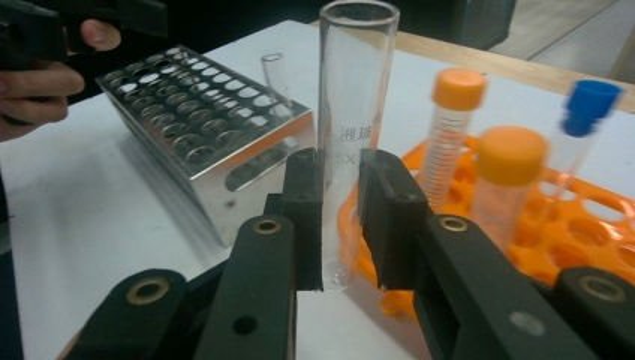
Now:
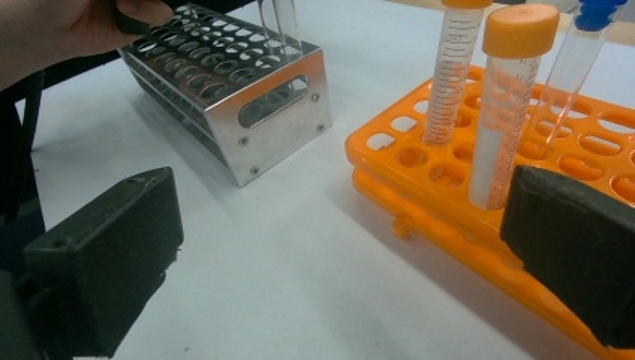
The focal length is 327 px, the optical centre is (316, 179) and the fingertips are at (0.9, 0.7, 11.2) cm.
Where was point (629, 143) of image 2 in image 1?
[613, 234]
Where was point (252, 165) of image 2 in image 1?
[238, 226]
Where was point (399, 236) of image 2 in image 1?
[387, 314]
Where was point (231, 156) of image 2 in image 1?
[217, 220]
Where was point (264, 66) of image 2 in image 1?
[253, 126]
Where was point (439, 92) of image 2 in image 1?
[431, 173]
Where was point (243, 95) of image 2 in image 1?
[230, 161]
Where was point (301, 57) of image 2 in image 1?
[291, 120]
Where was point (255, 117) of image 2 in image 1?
[242, 179]
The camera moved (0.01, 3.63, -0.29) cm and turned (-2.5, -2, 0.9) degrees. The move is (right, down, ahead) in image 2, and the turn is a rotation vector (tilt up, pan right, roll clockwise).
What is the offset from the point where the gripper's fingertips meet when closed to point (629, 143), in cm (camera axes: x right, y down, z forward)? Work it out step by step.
Match in image 1: (613, 234)
Lens distortion: small
Without the rotation = (613, 234) rotated by (2.5, 2, -0.9) degrees = (633, 216)
Disparity in y = 216 − 143 = 73 px
Pixels from centre = 216 − 179 = 37 px
Depth = (focal length × move down − pixels from centre × move ahead) / disparity = (327 × 3.63 − 37 × (-0.29)) / 73 = (1187.01 − (-10.73)) / 73 = 1197.74 / 73 = 16.4 cm
Right of the camera = (x − centre x) × depth / focal length = (629 − 316) × 16.4 / 327 = 15.7 cm
Down from the camera = (y − centre y) × depth / focal length = (143 − 179) × 16.4 / 327 = -1.8 cm
Offset = (right, down, depth) − fingertips = (15.7, -1.8, 16.4) − (0.9, 0.7, 11.2) = (14.8, -2.5, 5.2) cm
Is that point where the fingertips would close? no
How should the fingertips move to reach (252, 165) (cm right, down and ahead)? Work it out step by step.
Match in image 1: (238, 226)
Lens distortion: small
Without the rotation = (238, 226) rotated by (2.5, 2, -0.9) degrees = (251, 212)
Disparity in y = 212 − 165 = 47 px
Pixels from centre = 212 − 179 = 33 px
Depth = (focal length × move down − pixels from centre × move ahead) / disparity = (327 × 3.63 − 33 × (-0.29)) / 47 = (1187.01 − (-9.57)) / 47 = 1196.58 / 47 = 25.5 cm
Right of the camera = (x − centre x) × depth / focal length = (252 − 316) × 25.5 / 327 = -5.0 cm
Down from the camera = (y − centre y) × depth / focal length = (165 − 179) × 25.5 / 327 = -1.1 cm
Offset = (right, down, depth) − fingertips = (-5.0, -1.1, 25.5) − (0.9, 0.7, 11.2) = (-5.9, -1.8, 14.3) cm
Is that point where the fingertips would close? no
